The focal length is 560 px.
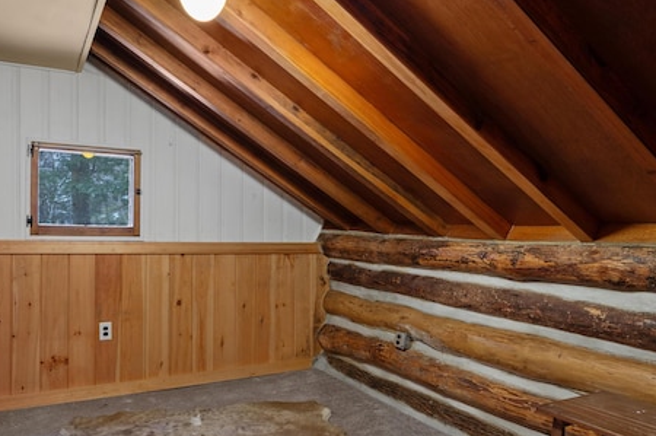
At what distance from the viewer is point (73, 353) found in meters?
3.96

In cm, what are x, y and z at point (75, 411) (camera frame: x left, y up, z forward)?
(168, -129, 367)

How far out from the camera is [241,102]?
3.48 metres

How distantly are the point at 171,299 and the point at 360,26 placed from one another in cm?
291

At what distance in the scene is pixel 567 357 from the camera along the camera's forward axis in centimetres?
265

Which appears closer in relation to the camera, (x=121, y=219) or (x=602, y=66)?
(x=602, y=66)

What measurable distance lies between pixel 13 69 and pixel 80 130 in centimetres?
56

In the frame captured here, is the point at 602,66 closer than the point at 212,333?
Yes

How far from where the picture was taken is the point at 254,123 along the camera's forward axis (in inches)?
142

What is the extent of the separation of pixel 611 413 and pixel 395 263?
2.09 meters

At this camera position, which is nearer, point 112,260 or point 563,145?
point 563,145

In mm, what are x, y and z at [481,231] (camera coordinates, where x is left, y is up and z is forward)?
(-894, -78, 3245)

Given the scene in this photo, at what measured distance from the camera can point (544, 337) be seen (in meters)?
2.85

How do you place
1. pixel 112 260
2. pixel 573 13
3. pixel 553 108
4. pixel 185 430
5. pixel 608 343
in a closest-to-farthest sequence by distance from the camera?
pixel 573 13
pixel 553 108
pixel 608 343
pixel 185 430
pixel 112 260

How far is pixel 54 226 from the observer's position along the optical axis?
3933 millimetres

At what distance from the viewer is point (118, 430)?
10.8ft

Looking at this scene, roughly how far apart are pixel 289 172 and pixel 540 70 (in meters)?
2.56

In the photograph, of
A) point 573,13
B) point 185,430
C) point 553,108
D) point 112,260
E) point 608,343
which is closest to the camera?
point 573,13

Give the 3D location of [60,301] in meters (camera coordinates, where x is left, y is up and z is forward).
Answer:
(1.88, -0.59, 3.92)

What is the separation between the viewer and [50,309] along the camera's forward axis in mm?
3893

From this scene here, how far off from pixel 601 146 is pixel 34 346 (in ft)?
12.1

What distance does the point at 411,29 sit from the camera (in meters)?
2.13

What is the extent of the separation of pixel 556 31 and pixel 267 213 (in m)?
3.28
